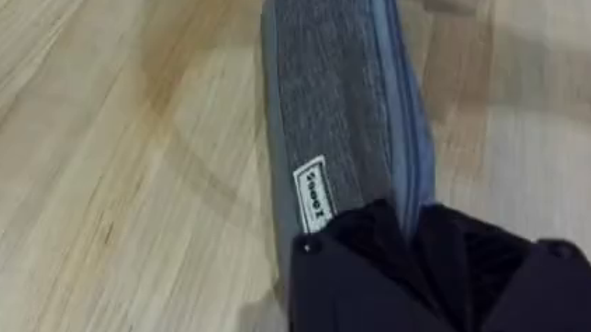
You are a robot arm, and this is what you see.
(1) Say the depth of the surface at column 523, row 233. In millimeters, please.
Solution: 298 mm
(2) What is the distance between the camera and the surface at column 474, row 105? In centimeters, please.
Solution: 34.0 cm
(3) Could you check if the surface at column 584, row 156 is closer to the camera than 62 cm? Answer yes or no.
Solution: yes
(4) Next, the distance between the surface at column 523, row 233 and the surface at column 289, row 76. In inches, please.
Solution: 6.4 in
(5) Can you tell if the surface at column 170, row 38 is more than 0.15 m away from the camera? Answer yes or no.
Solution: yes
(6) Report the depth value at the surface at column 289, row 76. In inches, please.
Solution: 10.6 in
